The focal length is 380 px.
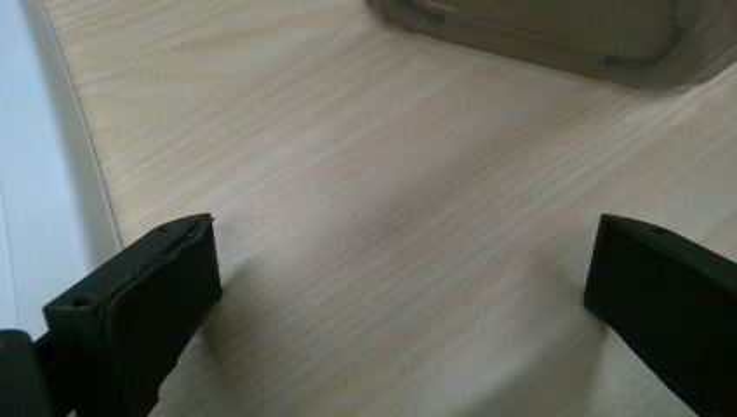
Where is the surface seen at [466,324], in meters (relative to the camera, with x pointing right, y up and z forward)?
(0.026, -0.031, 0.100)

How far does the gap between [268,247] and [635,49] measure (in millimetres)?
147

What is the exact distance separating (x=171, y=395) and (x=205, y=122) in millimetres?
82

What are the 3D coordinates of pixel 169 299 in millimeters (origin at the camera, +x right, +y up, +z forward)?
(-36, -17, 68)

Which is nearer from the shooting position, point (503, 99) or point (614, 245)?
point (614, 245)

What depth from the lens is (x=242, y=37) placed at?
0.14 meters

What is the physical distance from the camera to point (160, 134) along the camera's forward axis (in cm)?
12.4

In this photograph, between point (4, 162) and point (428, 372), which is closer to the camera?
point (428, 372)

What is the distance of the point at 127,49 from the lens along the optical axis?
0.14m

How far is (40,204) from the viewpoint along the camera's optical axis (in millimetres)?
112

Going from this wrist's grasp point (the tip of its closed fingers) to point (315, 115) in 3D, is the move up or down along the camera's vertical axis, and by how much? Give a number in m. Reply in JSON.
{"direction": "up", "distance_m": 0.039}

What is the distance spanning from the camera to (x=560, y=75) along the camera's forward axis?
136 millimetres

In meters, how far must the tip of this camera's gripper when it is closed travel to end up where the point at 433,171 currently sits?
0.02

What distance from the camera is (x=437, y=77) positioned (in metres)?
0.14

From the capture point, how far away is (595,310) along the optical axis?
0.10 meters

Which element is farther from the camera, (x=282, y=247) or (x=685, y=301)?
(x=282, y=247)

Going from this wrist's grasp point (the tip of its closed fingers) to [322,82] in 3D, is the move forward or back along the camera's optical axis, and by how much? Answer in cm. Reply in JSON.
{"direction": "forward", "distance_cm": 2.0}

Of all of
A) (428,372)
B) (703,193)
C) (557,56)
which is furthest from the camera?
(557,56)

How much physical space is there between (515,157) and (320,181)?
0.06m

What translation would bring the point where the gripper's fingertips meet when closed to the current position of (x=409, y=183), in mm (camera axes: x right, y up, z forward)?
(3, 15, 4)

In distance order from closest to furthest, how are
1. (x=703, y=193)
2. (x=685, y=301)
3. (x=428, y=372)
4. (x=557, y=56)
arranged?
(x=685, y=301) < (x=428, y=372) < (x=703, y=193) < (x=557, y=56)

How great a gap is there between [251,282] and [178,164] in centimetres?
4.7

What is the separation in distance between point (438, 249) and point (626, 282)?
45 millimetres

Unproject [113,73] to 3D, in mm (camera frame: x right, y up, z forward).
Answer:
(-92, 49, 135)

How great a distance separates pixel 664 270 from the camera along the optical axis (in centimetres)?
7.0

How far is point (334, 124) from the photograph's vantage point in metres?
0.13

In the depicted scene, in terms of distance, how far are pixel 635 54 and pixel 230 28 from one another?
151 millimetres
